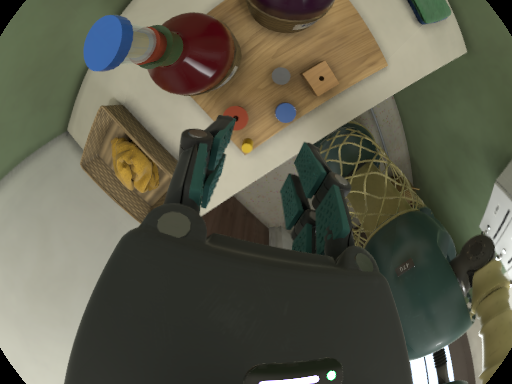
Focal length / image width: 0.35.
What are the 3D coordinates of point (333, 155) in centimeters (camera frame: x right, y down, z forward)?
(49.0, -23.1, 105.5)

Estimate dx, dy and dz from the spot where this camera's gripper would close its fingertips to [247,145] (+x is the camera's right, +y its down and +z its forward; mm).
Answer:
(-23, -91, 281)

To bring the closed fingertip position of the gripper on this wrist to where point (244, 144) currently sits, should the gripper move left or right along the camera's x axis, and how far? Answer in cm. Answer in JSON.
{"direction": "left", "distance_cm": 2.9}

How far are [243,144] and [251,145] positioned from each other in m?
0.019

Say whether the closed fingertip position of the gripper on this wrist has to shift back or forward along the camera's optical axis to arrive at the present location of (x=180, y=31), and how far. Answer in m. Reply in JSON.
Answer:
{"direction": "forward", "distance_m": 0.024}

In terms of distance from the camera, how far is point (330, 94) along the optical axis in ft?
1.169

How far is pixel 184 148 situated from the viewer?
78mm

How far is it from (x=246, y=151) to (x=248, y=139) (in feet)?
0.109

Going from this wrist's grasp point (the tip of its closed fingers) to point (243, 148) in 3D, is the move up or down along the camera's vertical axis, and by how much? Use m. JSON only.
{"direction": "up", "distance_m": 0.085}

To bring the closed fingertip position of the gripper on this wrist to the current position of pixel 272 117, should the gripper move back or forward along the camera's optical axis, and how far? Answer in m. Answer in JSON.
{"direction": "forward", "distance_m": 0.273}

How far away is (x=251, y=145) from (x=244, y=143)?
17 mm

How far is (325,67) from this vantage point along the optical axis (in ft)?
0.963

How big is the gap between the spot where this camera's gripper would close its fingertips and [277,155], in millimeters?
361

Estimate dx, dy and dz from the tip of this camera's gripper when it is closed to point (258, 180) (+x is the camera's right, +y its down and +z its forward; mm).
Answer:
(17, -75, 1322)

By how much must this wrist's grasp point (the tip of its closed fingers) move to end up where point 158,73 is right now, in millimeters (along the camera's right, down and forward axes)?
(-144, -154, 67)

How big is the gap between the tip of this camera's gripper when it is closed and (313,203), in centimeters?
4.7

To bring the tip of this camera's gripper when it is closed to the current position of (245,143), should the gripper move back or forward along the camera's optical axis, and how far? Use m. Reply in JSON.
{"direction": "forward", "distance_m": 0.279}

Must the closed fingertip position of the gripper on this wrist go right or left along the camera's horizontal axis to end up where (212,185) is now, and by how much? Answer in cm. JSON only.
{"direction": "left", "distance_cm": 2.9}

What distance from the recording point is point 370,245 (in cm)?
53.2

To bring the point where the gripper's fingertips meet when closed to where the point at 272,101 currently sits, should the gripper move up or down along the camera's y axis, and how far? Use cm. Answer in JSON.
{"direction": "up", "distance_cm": 19.0}
